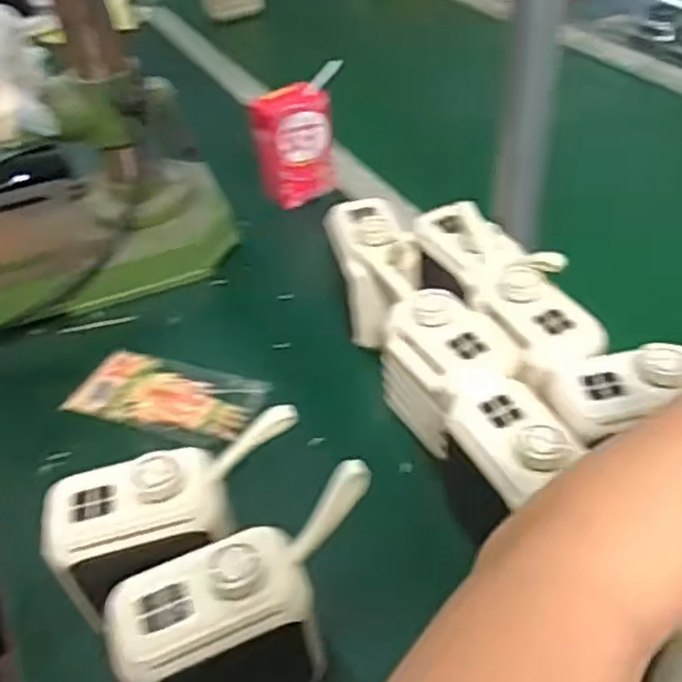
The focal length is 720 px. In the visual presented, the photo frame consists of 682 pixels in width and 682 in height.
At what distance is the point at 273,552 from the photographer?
1.099ft

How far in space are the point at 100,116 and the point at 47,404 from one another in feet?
0.826

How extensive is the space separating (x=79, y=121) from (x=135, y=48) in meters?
0.672

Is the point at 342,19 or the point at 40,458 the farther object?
the point at 342,19

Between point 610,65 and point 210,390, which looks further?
point 610,65

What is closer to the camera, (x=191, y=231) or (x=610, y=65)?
(x=191, y=231)

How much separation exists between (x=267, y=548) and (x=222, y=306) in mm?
325

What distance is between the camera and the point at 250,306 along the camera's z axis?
62.7cm

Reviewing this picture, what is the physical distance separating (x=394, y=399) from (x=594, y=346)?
0.440 ft

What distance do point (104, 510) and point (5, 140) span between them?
0.320 m

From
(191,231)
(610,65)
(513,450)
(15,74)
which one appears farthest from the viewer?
(610,65)

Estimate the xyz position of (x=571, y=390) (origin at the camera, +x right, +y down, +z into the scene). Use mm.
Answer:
(129, 28, 400)

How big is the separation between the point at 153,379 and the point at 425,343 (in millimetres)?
236

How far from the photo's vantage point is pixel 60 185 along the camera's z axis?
2.434 ft

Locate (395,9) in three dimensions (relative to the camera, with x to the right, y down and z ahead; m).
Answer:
(0.116, -0.706, 1.518)

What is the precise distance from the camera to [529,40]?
1.422 feet

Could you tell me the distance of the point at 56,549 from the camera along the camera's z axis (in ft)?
1.197

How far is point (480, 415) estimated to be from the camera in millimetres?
393

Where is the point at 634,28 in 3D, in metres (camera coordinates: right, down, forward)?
(0.418, -0.445, 1.004)

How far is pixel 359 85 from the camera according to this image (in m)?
1.620

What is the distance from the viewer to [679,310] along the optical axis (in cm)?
79.6

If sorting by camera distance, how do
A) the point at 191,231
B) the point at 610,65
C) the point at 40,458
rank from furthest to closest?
the point at 610,65 → the point at 191,231 → the point at 40,458

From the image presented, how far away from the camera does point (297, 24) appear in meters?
1.541
